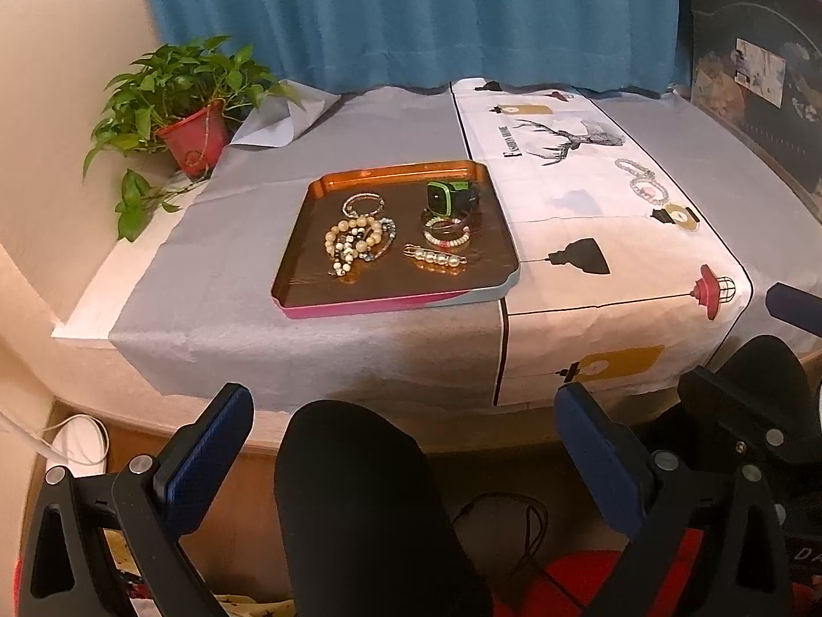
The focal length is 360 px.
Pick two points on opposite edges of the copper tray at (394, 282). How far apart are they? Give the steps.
Real size ≈ 25.6 cm
Opposite edges: (286, 248), (507, 227)
Apparent size = √((507 − 286)² + (248 − 227)²) = 222 px
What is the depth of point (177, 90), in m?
0.50
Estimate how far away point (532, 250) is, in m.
0.36
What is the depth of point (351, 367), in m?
0.34
